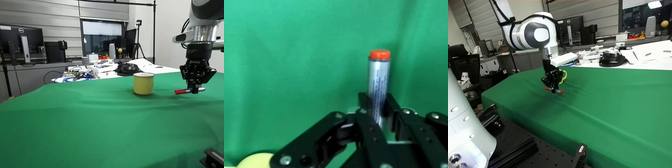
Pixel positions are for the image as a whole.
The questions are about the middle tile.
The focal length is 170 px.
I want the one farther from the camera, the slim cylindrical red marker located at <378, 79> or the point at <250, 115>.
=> point at <250, 115>
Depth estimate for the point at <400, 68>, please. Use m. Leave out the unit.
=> 0.189
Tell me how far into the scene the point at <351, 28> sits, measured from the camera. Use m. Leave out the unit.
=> 0.176
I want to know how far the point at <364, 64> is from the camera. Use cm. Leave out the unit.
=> 18.9
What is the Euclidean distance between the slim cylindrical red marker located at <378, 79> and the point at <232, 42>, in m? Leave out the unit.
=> 0.155
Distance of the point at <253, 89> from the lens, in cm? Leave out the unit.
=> 20.4
